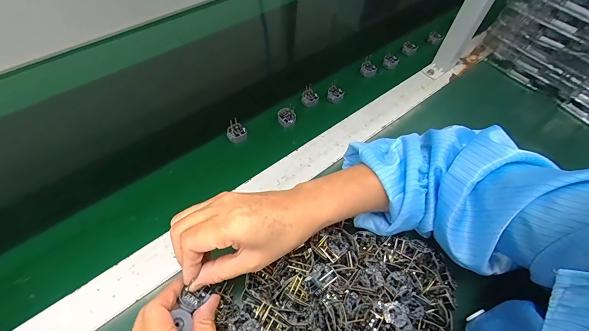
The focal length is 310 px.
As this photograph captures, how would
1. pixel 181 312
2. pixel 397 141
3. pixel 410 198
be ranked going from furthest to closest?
1. pixel 397 141
2. pixel 410 198
3. pixel 181 312

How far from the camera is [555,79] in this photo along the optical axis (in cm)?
51.3

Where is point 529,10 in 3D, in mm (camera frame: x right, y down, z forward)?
(365, -240, 484)

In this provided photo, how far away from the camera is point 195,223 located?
0.253m

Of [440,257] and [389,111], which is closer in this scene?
[440,257]

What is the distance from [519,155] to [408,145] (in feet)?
0.339

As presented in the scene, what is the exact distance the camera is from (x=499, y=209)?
276 millimetres

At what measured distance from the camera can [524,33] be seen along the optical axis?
50.8 cm

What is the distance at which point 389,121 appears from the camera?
0.485m

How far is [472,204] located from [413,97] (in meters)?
0.248

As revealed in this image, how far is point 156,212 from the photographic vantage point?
0.397m

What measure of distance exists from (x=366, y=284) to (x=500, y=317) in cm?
12.0

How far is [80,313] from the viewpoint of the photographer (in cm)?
32.0

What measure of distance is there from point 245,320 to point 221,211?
128mm

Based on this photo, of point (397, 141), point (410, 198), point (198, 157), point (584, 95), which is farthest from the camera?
point (584, 95)

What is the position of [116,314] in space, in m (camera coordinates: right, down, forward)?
(-0.183, 0.154, 0.322)

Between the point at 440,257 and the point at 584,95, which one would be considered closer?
the point at 440,257

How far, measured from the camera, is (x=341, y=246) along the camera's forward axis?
1.138 feet

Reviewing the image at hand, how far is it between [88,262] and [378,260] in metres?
0.331

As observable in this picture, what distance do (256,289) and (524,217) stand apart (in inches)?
10.18

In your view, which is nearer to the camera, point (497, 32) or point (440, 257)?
point (440, 257)

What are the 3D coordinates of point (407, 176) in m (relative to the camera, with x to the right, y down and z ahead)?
(0.114, 0.011, 0.314)

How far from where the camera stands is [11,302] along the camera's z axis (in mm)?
332
